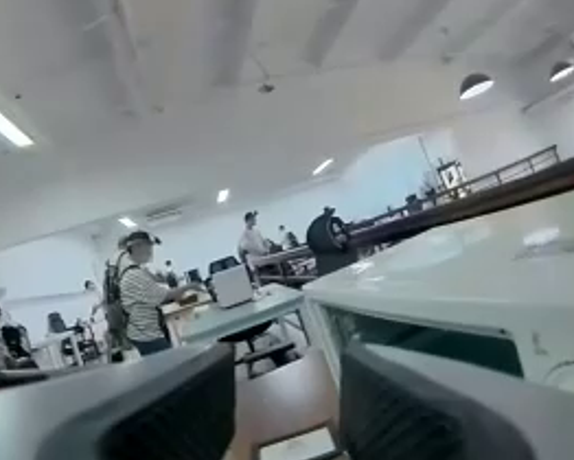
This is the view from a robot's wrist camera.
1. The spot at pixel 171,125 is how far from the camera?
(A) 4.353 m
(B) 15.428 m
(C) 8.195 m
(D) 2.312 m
(A)
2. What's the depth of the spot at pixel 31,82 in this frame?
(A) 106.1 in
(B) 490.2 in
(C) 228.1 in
(A)
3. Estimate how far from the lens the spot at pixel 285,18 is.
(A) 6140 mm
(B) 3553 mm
(B)
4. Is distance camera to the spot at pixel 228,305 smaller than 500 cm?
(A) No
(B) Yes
(B)
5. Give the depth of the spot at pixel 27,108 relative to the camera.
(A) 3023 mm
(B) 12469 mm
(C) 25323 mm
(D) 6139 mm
(A)
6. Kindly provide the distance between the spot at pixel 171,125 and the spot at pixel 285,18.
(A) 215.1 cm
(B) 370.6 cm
(A)
